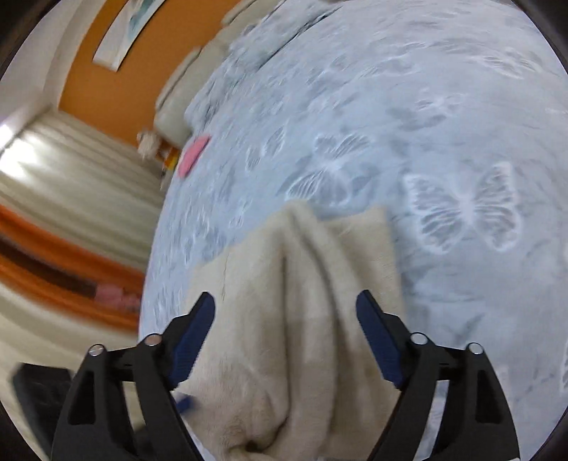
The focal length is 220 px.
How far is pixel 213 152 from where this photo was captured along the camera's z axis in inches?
30.19

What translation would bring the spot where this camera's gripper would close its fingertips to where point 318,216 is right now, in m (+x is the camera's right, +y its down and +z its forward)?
(0.038, -0.063, 0.126)

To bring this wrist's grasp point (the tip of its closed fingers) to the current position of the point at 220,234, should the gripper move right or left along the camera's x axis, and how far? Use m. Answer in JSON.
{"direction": "left", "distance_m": 0.131}

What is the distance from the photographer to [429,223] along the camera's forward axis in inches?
6.24

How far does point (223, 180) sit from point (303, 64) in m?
0.452

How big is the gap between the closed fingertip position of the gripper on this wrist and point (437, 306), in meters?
0.114

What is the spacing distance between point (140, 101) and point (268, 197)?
217.8cm

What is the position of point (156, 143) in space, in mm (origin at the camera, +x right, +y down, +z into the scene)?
(-1285, -950, 1769)

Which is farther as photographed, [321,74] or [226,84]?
[226,84]

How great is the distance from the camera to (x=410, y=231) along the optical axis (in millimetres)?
170

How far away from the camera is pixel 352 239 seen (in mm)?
195

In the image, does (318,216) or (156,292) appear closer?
(318,216)

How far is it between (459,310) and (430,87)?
26.7 cm

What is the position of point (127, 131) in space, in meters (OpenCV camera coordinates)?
(-1.702, -1.156, 1.709)

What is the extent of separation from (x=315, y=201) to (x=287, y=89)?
1.462 feet

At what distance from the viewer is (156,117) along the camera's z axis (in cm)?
151.0

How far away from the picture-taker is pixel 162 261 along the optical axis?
72.4cm

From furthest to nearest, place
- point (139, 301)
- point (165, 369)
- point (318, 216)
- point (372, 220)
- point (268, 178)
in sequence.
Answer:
point (139, 301) → point (268, 178) → point (318, 216) → point (372, 220) → point (165, 369)

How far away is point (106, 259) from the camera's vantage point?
119.7 centimetres

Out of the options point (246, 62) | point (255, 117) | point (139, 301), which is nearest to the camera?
point (255, 117)

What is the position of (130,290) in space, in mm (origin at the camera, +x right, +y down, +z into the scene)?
(-1165, 390, 1324)

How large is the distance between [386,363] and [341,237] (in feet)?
0.461

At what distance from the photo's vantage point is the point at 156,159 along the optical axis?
2.100 meters

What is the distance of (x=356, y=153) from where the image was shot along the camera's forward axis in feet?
0.808

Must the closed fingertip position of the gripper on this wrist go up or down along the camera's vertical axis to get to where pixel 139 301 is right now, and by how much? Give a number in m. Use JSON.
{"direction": "down", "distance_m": 0.428}

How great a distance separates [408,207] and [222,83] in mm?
1432

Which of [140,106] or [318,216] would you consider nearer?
[318,216]
